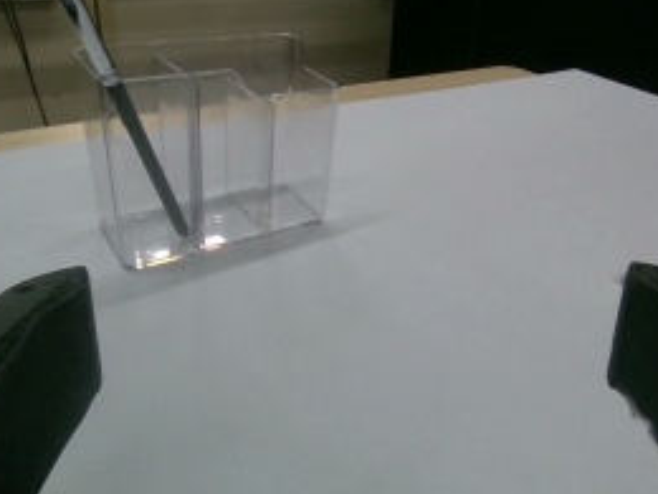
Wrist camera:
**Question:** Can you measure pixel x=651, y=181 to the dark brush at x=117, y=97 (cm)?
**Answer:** That's roughly 40.2 centimeters.

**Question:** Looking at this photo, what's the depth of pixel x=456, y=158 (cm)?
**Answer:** 44.9 centimeters.

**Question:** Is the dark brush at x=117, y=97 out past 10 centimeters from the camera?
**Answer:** Yes.

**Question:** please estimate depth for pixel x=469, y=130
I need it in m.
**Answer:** 0.503 meters, roughly.

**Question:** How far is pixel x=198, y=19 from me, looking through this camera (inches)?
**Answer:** 60.5 inches from the camera.

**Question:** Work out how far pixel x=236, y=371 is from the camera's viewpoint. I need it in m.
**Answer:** I'd estimate 0.234 meters.

